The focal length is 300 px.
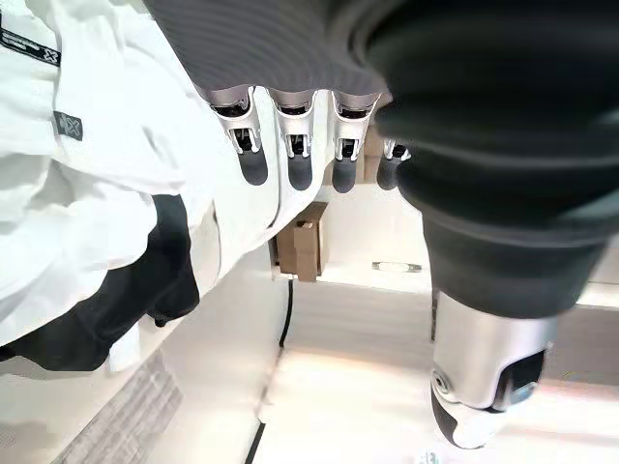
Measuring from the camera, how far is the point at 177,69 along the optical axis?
1.109ft

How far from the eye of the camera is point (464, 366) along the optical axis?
117mm

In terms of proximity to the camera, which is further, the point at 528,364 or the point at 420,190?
the point at 528,364

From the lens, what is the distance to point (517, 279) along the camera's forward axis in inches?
2.77

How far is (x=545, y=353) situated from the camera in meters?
0.098

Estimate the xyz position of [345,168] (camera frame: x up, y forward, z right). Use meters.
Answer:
(0.045, 0.169, 0.015)

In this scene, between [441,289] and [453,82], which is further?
[441,289]

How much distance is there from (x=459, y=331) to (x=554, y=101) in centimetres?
7.9

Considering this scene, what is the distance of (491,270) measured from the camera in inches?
2.79

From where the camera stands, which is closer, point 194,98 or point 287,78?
point 287,78

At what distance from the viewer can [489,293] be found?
0.255 feet

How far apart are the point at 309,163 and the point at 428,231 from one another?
0.109 meters

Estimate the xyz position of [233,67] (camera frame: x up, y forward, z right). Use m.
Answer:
(0.045, 0.074, -0.021)

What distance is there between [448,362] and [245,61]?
5.07 inches

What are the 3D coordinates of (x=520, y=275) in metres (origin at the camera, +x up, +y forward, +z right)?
(-0.006, 0.069, 0.046)

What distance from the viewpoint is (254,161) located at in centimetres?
16.3

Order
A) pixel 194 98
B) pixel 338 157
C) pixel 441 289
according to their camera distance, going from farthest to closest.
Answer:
pixel 194 98 → pixel 338 157 → pixel 441 289

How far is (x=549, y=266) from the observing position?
0.066 m

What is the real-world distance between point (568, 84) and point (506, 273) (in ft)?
0.132

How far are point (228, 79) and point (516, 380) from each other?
5.33 inches

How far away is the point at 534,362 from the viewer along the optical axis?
10.5cm

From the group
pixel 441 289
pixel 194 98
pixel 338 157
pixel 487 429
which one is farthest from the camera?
pixel 194 98

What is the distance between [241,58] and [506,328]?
0.341 feet
